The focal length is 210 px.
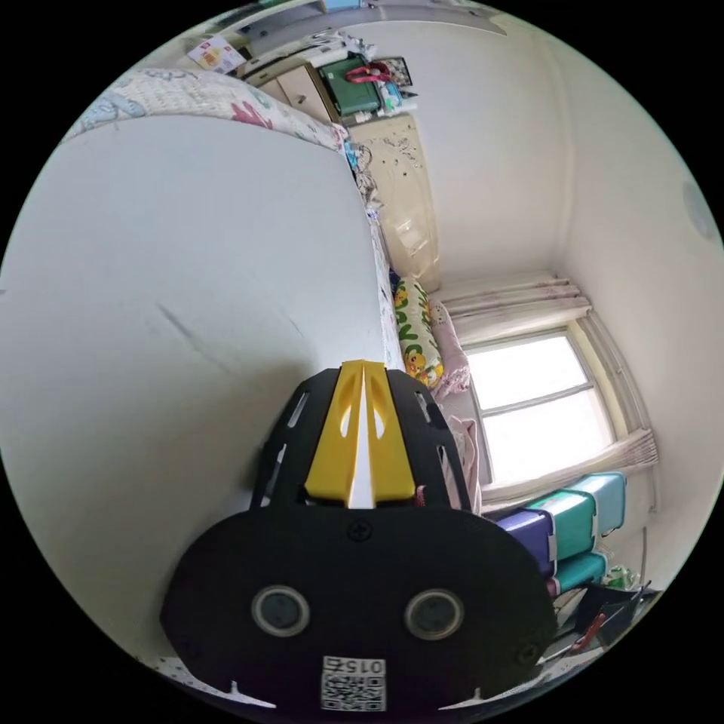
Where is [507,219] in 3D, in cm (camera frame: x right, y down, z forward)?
(178.1, -181.8, 189.2)

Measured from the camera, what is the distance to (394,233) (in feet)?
6.890

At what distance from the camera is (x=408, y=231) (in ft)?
6.932

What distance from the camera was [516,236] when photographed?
2.048m

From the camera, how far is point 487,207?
70.99 inches

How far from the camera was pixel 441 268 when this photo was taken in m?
2.592

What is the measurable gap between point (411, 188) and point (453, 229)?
746 millimetres

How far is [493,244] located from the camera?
87.14 inches

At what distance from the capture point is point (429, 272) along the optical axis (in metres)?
2.638

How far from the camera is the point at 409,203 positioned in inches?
71.50

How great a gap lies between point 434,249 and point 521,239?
128.9cm

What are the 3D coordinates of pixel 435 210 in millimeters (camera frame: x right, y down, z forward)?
(798, -1735, 1902)

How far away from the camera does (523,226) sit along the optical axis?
1.909m

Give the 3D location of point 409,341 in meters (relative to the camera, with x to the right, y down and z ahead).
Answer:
(0.358, -0.198, 1.611)
